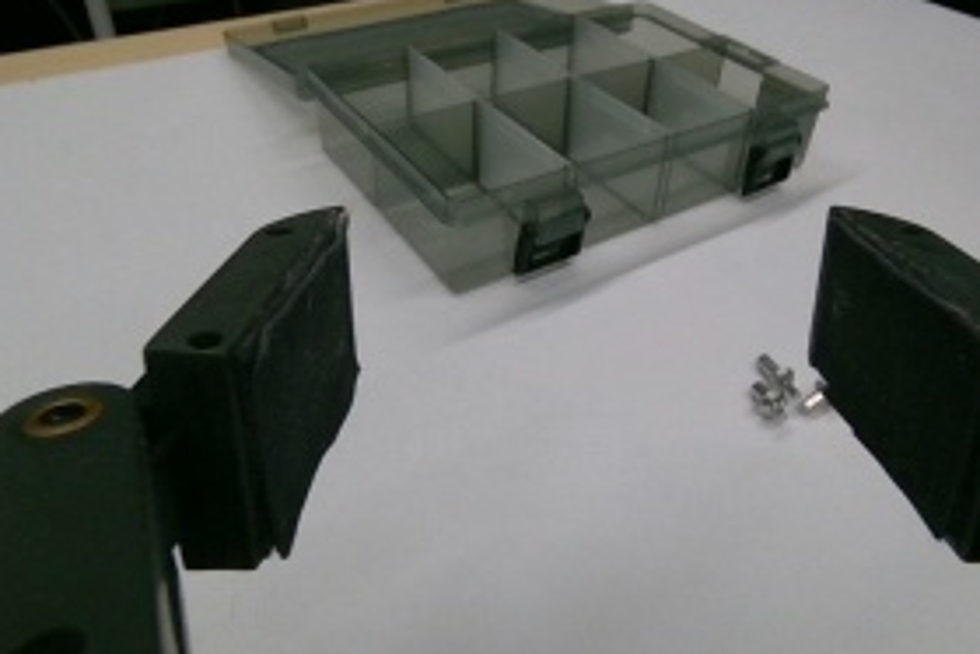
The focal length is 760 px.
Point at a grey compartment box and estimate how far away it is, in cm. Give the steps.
Pixel: (540, 113)
Edge pixels: (333, 159), (813, 79)
Size in pixels = sqrt((813 - 333)^2 + (159 - 79)^2) = 487 px
Physical size: about 22.0 cm
Depth = focal length * physical size / size in pixels = 760 * 22.0 / 487 = 34.3 cm
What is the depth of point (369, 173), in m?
0.309
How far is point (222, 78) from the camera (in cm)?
41.1
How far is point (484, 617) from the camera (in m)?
0.181
